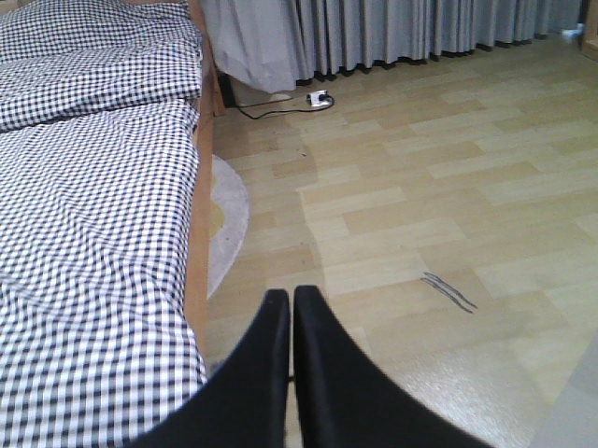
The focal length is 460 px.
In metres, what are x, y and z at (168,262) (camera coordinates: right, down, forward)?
(-0.219, 0.106, 0.841)

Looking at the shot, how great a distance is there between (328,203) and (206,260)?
2.324ft

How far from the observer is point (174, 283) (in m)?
0.816

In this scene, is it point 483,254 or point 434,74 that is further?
point 434,74

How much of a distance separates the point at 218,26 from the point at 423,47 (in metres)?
1.182

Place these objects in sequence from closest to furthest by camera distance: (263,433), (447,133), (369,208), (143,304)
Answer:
(263,433) < (143,304) < (369,208) < (447,133)

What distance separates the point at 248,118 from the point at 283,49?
402 millimetres

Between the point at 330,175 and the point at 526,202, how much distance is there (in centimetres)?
72.0

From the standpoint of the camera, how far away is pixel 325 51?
2.662m

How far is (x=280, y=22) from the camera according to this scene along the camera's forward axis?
240.4 centimetres

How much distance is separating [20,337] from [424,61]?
263.4cm

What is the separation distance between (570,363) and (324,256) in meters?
0.714

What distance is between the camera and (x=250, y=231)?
1679 mm

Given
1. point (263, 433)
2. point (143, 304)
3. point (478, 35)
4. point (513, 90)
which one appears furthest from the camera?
point (478, 35)

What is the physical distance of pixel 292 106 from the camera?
2539 millimetres

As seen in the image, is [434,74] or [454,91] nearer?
[454,91]

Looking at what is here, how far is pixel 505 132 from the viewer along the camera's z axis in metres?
1.999

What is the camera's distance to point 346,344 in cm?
9.0

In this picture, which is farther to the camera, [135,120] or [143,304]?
[135,120]

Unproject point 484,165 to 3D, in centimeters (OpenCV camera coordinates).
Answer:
(75.5, -14.9, 181.6)

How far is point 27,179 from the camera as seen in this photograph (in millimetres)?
1146

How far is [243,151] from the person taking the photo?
2188 millimetres

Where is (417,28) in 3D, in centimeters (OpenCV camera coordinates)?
(71.6, -99.0, 263.3)
